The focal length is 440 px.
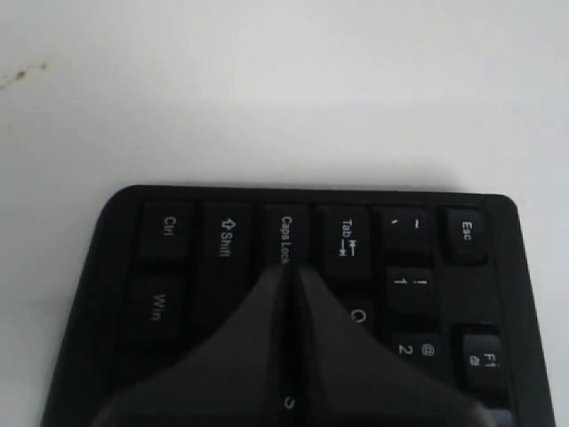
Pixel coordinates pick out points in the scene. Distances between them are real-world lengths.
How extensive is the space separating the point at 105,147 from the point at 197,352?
0.390 ft

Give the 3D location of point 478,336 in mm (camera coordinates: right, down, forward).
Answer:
(56, 41, 128)

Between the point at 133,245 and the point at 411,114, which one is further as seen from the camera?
the point at 411,114

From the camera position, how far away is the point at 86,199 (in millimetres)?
160

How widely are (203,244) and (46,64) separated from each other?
108mm

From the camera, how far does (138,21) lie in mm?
190

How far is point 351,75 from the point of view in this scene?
0.602 feet

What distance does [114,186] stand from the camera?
0.162 metres

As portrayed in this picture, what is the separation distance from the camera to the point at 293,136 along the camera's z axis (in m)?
0.172

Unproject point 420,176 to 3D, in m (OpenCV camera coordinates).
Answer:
(0.052, -0.007, 0.168)

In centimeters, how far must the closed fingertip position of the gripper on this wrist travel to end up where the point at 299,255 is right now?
2.2

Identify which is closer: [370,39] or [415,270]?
[415,270]

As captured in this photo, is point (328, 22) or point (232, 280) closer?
point (232, 280)

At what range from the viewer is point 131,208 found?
14.5 centimetres

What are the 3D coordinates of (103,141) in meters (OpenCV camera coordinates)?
(-0.069, -0.020, 0.169)

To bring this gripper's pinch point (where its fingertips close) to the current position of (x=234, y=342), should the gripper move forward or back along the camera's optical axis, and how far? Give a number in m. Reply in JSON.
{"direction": "back", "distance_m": 0.045}

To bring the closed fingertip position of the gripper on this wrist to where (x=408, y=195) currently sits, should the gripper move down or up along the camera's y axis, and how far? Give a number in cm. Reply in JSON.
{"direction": "up", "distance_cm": 3.4}

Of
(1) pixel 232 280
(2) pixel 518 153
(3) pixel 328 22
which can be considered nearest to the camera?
(1) pixel 232 280

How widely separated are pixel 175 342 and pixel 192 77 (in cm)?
10.5

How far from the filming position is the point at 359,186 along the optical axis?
16.5 centimetres

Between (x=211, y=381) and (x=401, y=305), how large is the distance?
0.083m

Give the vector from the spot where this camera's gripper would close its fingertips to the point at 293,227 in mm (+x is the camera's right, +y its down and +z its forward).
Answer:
(1, -23, 19)

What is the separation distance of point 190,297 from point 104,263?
30mm

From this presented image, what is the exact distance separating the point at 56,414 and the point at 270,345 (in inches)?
3.42

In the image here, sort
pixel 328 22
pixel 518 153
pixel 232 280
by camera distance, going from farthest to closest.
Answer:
pixel 328 22 > pixel 518 153 > pixel 232 280

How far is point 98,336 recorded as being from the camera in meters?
0.130

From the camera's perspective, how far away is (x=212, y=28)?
190 mm
